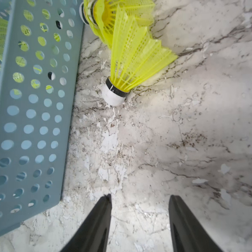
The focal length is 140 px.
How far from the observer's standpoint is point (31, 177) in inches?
6.09

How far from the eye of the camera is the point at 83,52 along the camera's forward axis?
20.7cm

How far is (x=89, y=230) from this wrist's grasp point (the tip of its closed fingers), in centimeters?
3.7

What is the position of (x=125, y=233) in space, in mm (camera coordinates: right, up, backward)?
(0, -103, -146)

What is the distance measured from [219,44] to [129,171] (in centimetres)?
14.2

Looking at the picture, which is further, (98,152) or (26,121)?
(98,152)

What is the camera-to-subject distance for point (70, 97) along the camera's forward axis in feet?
0.62

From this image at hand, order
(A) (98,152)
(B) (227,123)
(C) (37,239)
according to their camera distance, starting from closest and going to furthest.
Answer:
1. (B) (227,123)
2. (A) (98,152)
3. (C) (37,239)

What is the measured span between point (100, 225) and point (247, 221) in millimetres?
107

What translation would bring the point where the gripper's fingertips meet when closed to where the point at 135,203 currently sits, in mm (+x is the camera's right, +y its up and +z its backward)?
(3, -24, -49)

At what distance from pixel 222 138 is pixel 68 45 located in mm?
196

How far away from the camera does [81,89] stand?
0.20m

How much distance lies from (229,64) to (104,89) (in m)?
0.12

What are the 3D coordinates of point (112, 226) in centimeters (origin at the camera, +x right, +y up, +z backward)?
(-1.4, -10.1, -15.4)

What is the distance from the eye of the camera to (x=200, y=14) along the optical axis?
0.432 feet

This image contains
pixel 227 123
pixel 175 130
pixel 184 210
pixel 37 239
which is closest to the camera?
pixel 184 210

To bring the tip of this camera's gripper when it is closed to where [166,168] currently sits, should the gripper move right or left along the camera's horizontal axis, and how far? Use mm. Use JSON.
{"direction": "right", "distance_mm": 31}

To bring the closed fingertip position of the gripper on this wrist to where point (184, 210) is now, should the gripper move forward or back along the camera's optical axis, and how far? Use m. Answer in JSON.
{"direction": "back", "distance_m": 0.018}

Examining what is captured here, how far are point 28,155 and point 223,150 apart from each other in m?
0.18

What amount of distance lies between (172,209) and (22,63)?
17.3 cm

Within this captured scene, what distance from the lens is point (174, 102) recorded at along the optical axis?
0.444ft

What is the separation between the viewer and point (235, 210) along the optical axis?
10.3 cm

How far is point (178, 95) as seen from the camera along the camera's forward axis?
13.4 cm

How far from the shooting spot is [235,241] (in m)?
0.10

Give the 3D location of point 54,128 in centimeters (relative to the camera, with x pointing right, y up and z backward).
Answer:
(-8.4, -0.2, -17.2)

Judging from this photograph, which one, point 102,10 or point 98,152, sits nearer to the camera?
point 102,10

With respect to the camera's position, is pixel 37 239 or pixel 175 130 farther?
pixel 37 239
